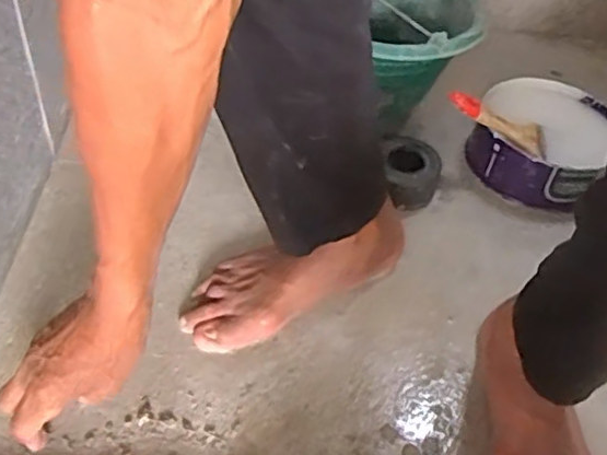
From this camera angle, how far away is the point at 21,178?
660 mm

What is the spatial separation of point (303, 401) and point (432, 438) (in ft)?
0.377

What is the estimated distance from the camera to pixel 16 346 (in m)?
0.582

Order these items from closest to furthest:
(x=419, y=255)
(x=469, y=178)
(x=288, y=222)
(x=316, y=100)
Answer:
(x=316, y=100)
(x=288, y=222)
(x=419, y=255)
(x=469, y=178)

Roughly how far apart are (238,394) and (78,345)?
0.171 metres

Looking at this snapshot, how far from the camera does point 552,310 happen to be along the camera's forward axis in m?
0.483

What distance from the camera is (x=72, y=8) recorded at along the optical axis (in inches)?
11.64

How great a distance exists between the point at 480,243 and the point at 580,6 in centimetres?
54.4

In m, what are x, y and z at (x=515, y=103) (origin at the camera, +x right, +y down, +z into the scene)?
(0.271, -0.158, 0.834)

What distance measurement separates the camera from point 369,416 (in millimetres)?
570

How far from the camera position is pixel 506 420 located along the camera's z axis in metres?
0.532

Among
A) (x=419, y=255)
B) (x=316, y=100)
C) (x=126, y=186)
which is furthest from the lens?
(x=419, y=255)

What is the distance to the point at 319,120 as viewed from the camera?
463 mm

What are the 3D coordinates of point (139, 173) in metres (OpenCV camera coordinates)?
(-0.090, -0.030, 0.357)

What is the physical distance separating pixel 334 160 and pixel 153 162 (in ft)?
0.622

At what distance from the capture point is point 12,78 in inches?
24.26

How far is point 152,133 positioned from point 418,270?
1.367 feet

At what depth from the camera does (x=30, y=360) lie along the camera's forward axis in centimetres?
46.5

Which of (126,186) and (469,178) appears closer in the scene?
(126,186)

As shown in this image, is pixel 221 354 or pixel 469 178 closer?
pixel 221 354

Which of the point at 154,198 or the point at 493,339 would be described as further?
the point at 493,339

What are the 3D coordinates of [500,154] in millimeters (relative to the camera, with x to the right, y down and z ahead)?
(229, -85, 762)

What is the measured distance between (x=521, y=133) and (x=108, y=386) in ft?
1.764
